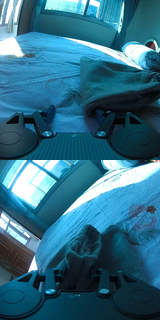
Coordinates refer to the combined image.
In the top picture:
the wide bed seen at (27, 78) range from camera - 0.208 metres
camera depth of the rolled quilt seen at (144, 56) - 0.760 metres
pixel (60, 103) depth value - 0.163 metres
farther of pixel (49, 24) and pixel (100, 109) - Pixel (49, 24)
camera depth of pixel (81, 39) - 1.624 metres
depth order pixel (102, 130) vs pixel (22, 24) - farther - Pixel (22, 24)
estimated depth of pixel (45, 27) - 1.397 metres
